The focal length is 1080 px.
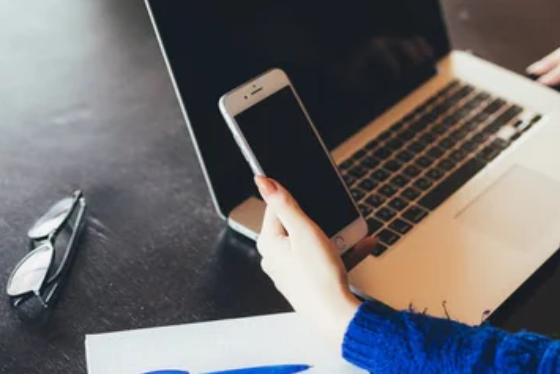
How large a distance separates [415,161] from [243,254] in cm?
23

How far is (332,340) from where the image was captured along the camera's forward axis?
92 cm

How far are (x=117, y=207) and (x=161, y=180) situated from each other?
6 cm

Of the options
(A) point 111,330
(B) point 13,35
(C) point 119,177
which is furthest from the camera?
(B) point 13,35

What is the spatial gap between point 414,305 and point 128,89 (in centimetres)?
45

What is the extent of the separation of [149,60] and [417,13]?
318 mm

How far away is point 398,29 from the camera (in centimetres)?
122

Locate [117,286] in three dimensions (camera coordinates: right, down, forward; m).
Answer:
(-0.15, 0.09, 0.99)

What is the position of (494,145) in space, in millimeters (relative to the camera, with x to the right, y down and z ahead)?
(234, -45, 1162)

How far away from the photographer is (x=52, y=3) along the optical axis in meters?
1.37

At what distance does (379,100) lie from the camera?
119 cm

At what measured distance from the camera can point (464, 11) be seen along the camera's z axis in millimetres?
1374

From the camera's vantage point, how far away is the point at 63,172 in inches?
44.0

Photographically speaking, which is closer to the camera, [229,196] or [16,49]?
[229,196]

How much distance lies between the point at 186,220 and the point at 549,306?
0.36 meters

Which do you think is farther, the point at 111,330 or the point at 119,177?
the point at 119,177

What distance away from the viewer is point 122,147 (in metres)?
1.15

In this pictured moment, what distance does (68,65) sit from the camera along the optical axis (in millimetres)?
1266

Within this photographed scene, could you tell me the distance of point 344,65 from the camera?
1.16m

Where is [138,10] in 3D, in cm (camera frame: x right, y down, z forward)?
(-18, -22, 136)

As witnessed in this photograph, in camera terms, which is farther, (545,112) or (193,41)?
(545,112)

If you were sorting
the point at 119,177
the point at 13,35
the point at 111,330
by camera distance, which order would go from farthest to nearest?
the point at 13,35
the point at 119,177
the point at 111,330

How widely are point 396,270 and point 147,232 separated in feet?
0.80
